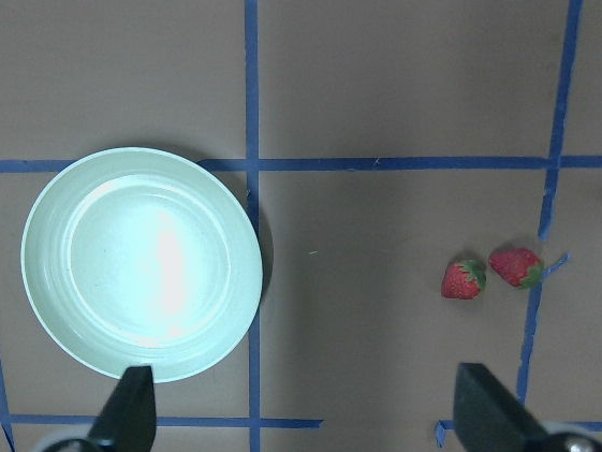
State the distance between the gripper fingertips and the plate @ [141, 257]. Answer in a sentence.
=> Measured at the fingertips, my distance to the plate @ [141, 257] is 29.0 centimeters.
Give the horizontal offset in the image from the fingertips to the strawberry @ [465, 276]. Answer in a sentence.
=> The arm's lateral step to align the jaws with the strawberry @ [465, 276] is 13.8 centimeters right.
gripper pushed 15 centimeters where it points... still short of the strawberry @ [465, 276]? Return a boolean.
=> True
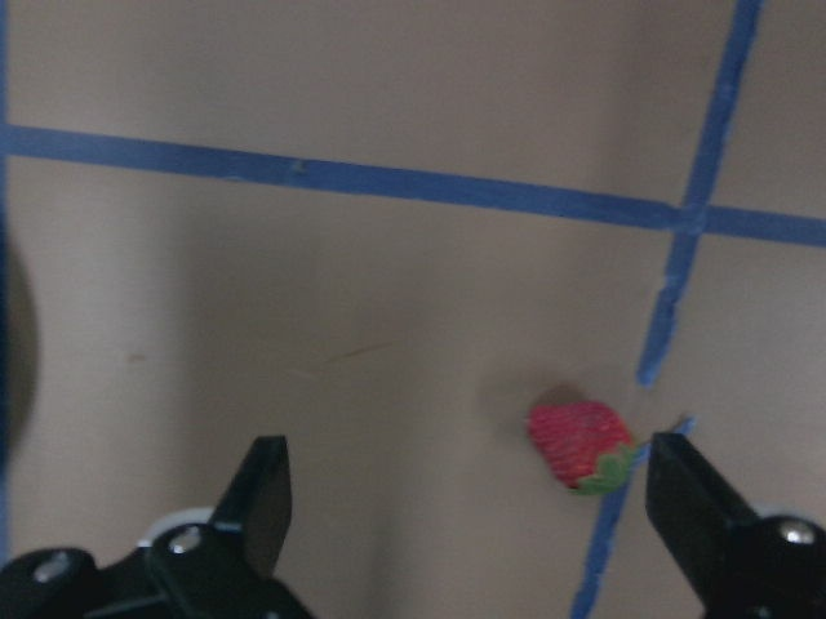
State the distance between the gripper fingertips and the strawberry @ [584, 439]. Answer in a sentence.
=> Measured at the fingertips, my distance to the strawberry @ [584, 439] is 8.6 centimeters.
